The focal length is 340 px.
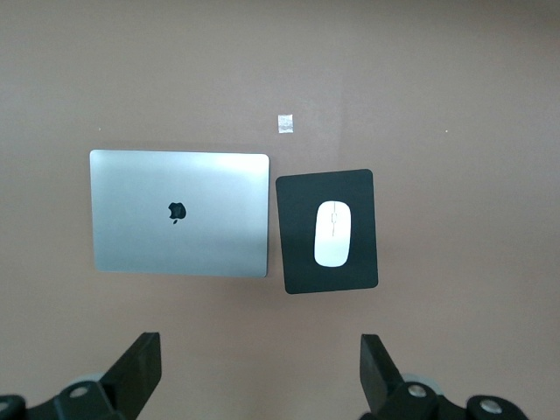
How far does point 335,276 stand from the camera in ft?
1.95

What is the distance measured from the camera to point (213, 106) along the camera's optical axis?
562 mm

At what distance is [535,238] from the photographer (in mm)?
575

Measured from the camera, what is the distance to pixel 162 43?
551 mm

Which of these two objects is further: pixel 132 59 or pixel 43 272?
pixel 43 272

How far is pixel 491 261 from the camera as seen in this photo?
583 millimetres

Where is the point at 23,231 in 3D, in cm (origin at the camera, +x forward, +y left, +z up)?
(60.4, 46.6, -3.2)

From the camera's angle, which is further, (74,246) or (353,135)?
(74,246)

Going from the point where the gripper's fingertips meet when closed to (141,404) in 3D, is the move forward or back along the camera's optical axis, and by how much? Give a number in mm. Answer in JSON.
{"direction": "back", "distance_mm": 35}

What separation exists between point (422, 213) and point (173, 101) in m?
0.46

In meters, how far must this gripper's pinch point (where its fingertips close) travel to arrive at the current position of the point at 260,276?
0.43

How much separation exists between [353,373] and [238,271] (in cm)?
28.4

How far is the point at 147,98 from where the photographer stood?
0.56m

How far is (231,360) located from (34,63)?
615 mm

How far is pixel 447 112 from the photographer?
0.55m

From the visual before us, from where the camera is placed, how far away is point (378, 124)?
21.95 inches

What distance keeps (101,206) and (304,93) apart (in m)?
0.40

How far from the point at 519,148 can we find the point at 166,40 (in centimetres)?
60.6

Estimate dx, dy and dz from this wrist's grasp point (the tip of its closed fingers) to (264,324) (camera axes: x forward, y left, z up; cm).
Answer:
(44.7, 2.2, -13.7)

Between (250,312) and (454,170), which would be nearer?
(454,170)

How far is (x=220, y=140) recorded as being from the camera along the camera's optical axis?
1.869 feet

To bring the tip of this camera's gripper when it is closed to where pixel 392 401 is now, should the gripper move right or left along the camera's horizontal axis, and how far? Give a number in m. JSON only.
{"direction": "right", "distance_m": 0.043}

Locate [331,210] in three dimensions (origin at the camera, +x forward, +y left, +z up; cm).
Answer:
(57.7, -8.2, 0.6)

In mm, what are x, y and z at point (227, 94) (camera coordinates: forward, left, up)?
(559, 92, 196)

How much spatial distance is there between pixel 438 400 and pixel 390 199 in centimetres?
49.9
